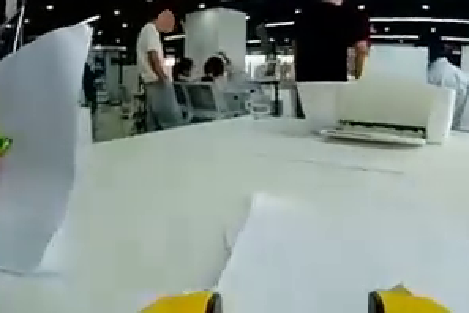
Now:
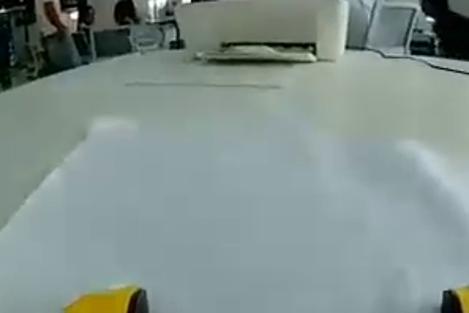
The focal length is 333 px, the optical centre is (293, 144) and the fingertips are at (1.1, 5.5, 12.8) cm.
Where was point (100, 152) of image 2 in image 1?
[269, 228]
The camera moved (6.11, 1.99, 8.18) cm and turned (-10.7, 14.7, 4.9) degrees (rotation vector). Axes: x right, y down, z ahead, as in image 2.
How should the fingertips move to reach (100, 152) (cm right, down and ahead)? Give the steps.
Same point in image 1: (269, 228)
Lens distortion: too large to triangulate
Depth ≈ 25.7 cm
Right of the camera ≈ -16.9 cm
Down from the camera ≈ 0.7 cm
From the fingertips = (right, down, depth) − fingertips = (-16.9, 0.7, 25.7) − (1.1, 5.5, 12.8) = (-18.0, -4.8, 12.9) cm
Between the fingers? no
